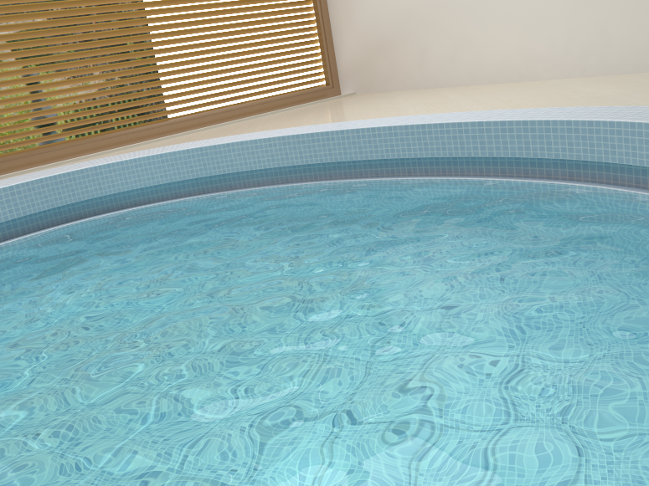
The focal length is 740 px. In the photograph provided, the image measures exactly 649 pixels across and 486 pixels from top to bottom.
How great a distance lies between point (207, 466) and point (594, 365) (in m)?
0.99

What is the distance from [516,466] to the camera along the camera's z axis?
5.02 ft

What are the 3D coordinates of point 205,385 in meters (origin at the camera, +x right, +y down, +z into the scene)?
(-0.34, 0.41, 2.15)

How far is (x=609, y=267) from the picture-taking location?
254cm

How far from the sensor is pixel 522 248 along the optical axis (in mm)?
2878

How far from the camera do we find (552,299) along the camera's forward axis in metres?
2.35

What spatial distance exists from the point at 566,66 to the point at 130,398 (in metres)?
5.12

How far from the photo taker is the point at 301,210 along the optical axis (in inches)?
163

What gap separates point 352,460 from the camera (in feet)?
5.42

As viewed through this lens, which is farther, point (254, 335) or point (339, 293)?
point (339, 293)

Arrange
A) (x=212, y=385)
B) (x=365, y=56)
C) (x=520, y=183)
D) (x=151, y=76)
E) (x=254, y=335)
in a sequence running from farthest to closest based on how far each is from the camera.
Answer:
1. (x=365, y=56)
2. (x=151, y=76)
3. (x=520, y=183)
4. (x=254, y=335)
5. (x=212, y=385)

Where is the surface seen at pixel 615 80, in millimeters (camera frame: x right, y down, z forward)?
(2180, -1219, 5511)

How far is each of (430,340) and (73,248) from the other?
8.53ft

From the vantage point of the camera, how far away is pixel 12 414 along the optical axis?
7.14 ft

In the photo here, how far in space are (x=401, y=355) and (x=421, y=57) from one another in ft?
18.2

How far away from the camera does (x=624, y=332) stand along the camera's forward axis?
2.04 meters

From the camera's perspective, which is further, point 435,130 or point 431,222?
point 435,130

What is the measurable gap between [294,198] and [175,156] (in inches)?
38.2

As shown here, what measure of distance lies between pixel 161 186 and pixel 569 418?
3866mm

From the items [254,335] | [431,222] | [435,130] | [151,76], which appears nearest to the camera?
[254,335]

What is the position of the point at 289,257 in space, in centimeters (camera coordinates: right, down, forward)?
(-15, 6, 328)

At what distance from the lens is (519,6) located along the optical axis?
6.28 meters

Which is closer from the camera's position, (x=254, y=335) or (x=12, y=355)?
(x=254, y=335)
